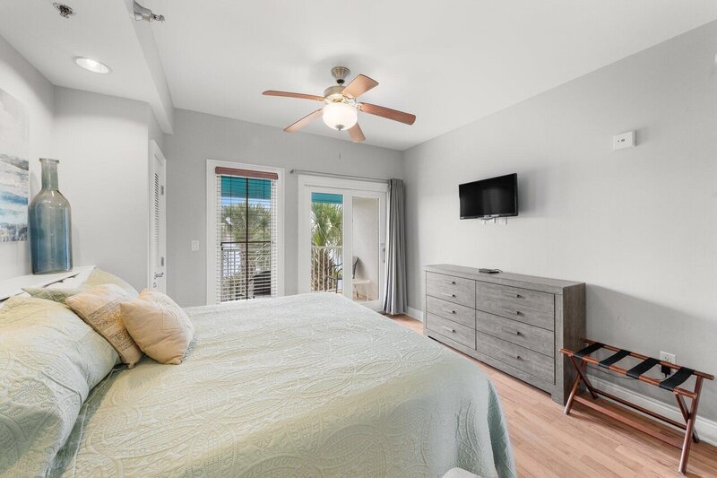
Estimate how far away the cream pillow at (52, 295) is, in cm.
119.9
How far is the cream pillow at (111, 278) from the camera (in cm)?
174.0
